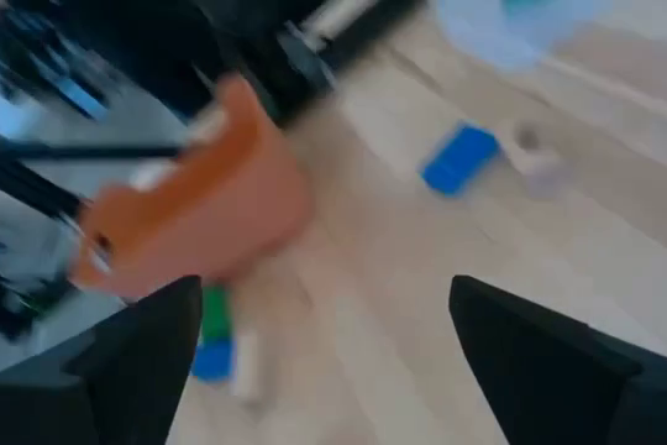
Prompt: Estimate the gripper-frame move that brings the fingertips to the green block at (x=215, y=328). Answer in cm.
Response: 9.2 cm left / 19.5 cm down / 25.1 cm forward

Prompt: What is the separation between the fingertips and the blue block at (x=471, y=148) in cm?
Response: 29.5 cm

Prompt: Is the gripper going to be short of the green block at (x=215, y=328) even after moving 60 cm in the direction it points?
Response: no

